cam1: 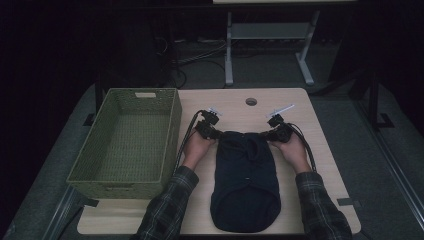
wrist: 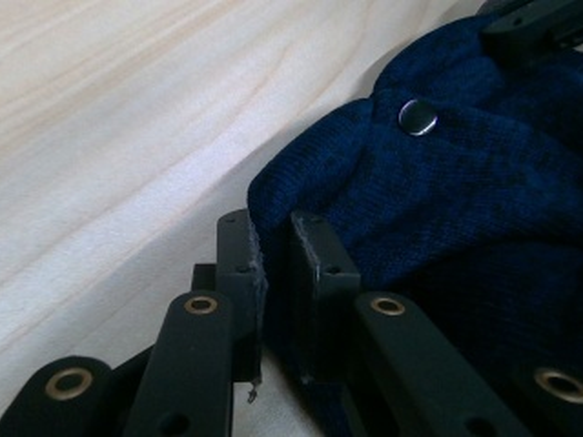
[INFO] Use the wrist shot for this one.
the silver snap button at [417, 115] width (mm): 11
